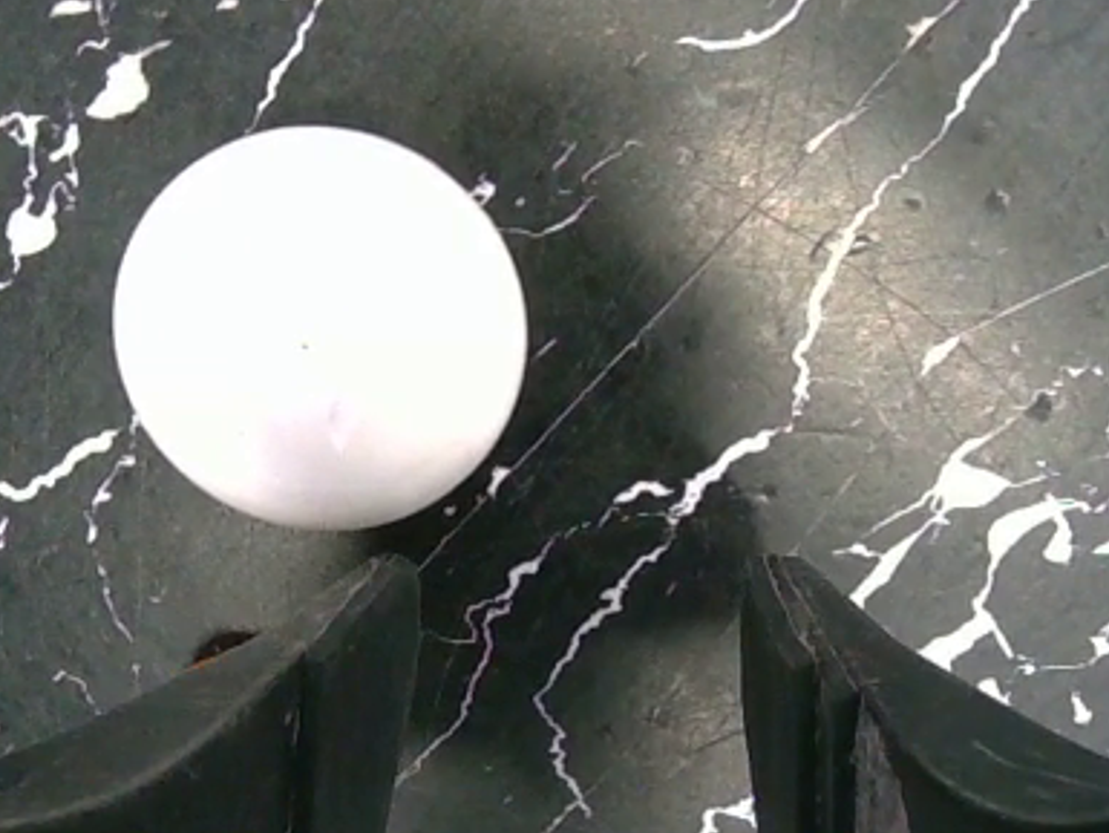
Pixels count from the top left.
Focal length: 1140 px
I'd like to know the width of the white round disc.
A) 71 mm B) 48 mm
B
So how far away from us is the white round disc in this picture?
A) 284 mm B) 135 mm
B
